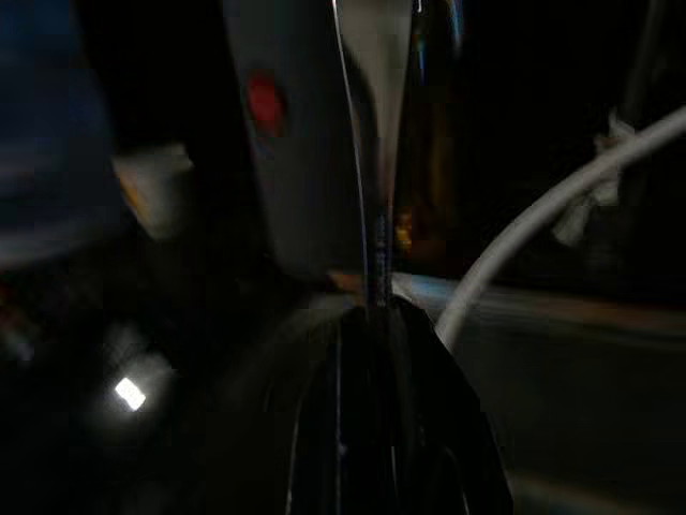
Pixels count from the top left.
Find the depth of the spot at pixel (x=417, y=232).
approximately 40.3 cm

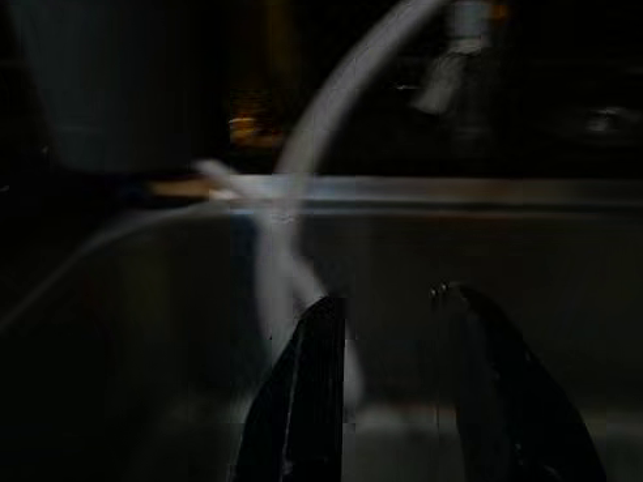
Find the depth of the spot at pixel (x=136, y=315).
approximately 35.3 cm

